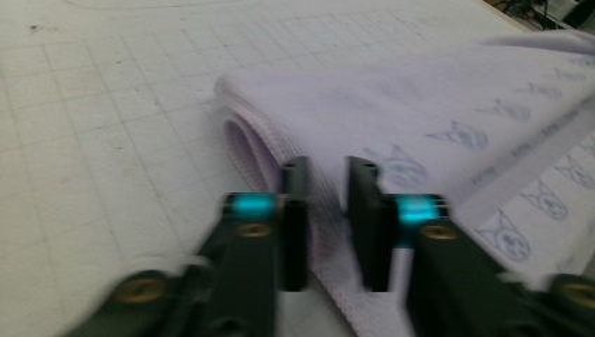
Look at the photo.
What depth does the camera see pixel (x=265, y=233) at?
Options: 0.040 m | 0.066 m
0.066 m
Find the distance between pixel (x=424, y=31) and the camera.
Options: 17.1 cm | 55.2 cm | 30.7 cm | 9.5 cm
30.7 cm
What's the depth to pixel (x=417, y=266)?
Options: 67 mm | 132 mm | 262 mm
67 mm
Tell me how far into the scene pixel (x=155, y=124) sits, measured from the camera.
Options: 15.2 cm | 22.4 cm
15.2 cm
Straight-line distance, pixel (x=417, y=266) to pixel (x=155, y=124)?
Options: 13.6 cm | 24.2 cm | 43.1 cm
13.6 cm
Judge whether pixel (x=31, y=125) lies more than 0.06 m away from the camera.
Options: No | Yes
Yes
